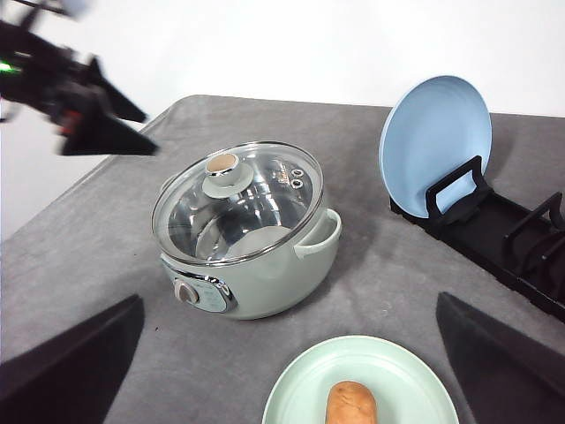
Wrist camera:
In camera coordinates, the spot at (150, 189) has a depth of 0.849 m.
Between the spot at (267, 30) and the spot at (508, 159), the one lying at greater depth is the spot at (267, 30).
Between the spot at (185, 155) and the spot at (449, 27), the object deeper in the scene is the spot at (185, 155).
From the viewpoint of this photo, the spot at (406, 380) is 0.444 m away.
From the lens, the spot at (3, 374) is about 0.078 m away.
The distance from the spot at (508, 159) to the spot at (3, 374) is 0.735 m.
